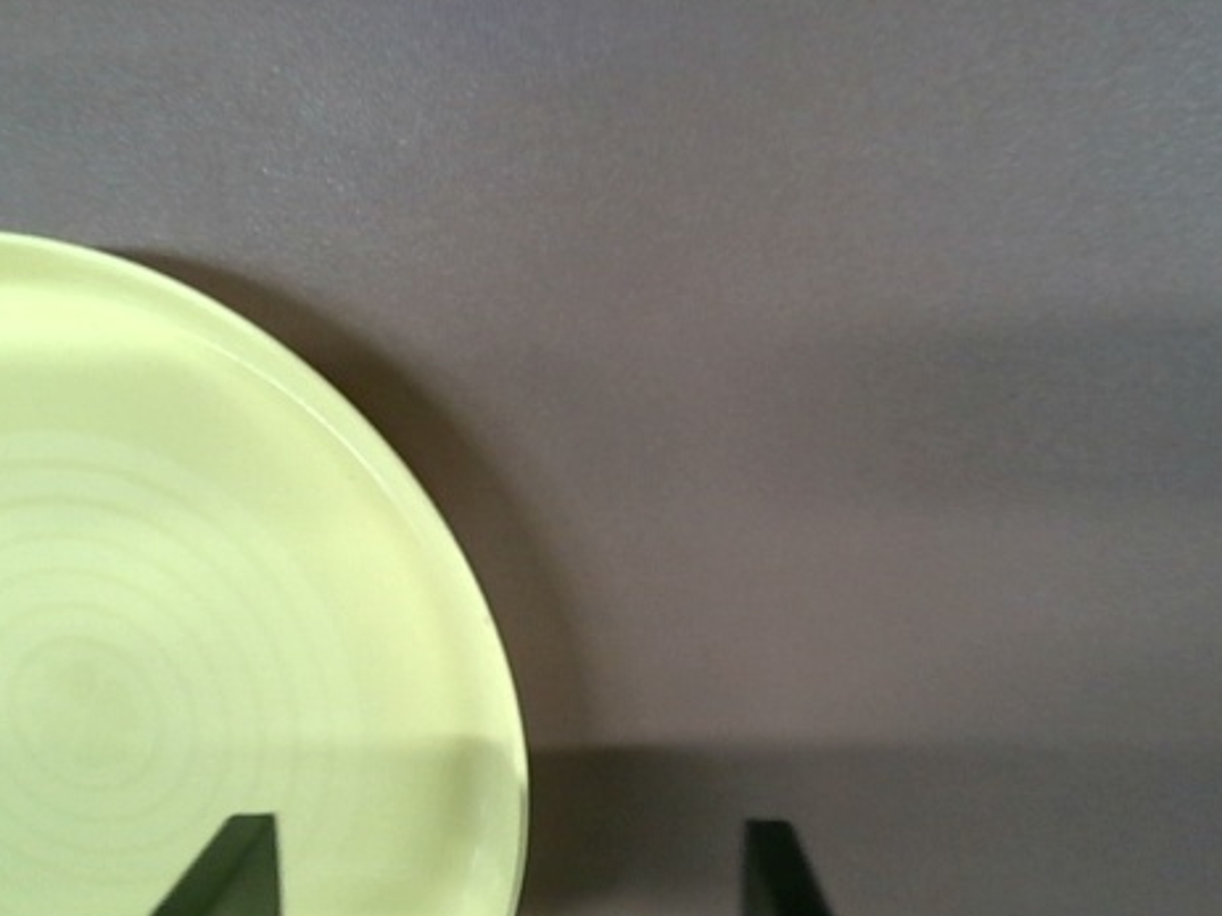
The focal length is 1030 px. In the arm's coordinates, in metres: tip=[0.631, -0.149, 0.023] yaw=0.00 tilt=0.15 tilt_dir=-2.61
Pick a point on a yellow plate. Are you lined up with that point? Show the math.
Yellow plate: pixel (96, 587)
Going straight down, the gripper lands at: (531, 831)
Error right in the picture ≈ -0.081 m
Error up in the picture ≈ 0.038 m
Picture right, in the arm's axes = (cos(yaw), sin(yaw)) = (cos(0.00), sin(0.00)) = (1.000, 0.000)
Picture up, in the arm's axes = (-sin(yaw), cos(yaw)) = (0.000, 1.000)
Move = error right × picture right + error up × picture up = -0.081 × (1.000, 0.000) + 0.038 × (0.000, 1.000) = (-0.081, 0.038) m
Target = tip + move = (0.631, -0.149) + (-0.081, 0.038) = (0.550, -0.111) m
Distance to move = √((-0.081)² + 0.038²) = 0.089 m
Lined up (within 0.02 m)? 0.089 ≥ 0.02, so no
